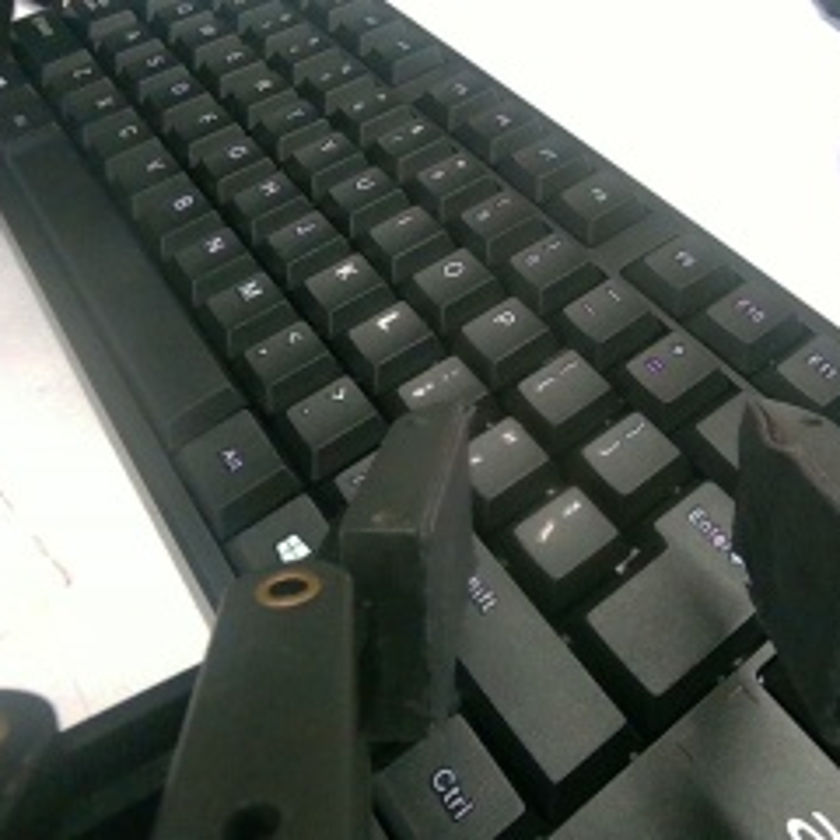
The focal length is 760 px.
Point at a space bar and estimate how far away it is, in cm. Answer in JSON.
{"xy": [187, 393], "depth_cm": 15.1}
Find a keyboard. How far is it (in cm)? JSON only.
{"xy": [334, 246], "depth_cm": 17.1}
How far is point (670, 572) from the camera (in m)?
0.12
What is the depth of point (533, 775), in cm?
11.0
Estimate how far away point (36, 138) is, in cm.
20.3
